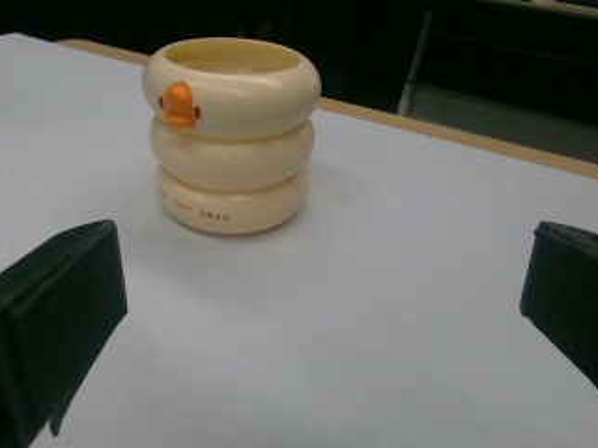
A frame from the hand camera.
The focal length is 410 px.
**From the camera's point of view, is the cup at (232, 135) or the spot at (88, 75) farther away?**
The spot at (88, 75).

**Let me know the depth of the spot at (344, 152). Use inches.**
~14.8 inches.

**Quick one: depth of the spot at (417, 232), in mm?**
~282 millimetres.

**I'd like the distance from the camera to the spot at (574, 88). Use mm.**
~1442 millimetres.

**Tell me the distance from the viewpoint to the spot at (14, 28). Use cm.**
~124.1 centimetres.

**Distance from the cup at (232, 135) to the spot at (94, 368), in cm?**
~12.7 centimetres.

